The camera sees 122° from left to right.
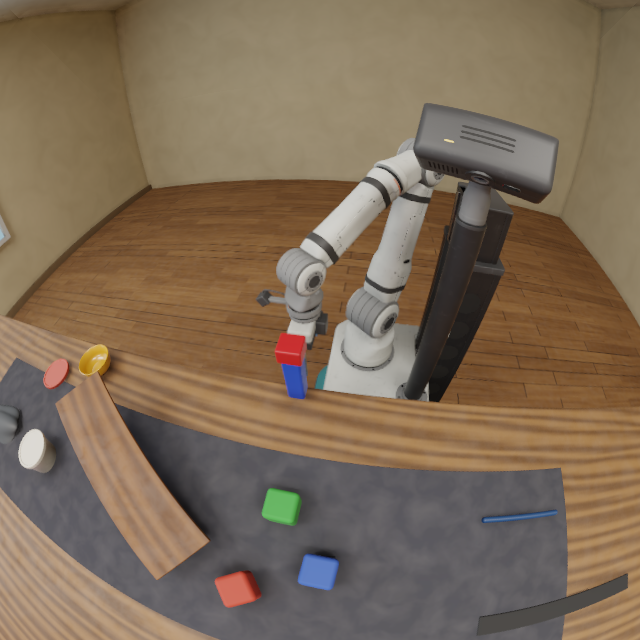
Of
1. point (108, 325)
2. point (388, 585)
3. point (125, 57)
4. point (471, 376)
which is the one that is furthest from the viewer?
point (125, 57)

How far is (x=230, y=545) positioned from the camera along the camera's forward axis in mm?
401

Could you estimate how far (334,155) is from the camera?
332.2 cm

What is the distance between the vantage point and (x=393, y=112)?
2.793m

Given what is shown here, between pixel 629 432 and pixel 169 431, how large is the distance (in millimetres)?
1153

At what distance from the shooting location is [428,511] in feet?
1.425

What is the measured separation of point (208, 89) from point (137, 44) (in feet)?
4.722

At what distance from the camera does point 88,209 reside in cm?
289.1

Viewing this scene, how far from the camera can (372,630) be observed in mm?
289

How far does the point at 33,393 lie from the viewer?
0.593 m

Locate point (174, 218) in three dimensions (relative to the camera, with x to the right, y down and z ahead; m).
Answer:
(-1.664, -1.161, 3.031)

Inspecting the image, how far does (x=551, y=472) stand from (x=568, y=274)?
8.697 feet

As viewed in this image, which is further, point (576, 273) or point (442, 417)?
point (576, 273)

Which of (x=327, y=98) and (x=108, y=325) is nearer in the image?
(x=108, y=325)

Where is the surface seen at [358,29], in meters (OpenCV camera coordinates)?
(0.413, -3.113, 2.132)

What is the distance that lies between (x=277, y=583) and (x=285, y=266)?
1.786 feet

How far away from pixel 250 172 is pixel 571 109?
4.300 metres

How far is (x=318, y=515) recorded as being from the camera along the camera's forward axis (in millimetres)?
444

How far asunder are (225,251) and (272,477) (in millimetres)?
2242

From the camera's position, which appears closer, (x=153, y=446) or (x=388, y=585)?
(x=388, y=585)

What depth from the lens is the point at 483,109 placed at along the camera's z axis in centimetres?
248.2

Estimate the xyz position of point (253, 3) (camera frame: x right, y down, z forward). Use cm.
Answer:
(-75.0, -356.8, 197.0)

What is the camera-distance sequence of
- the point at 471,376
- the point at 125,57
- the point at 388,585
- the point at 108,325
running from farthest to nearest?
1. the point at 125,57
2. the point at 108,325
3. the point at 471,376
4. the point at 388,585
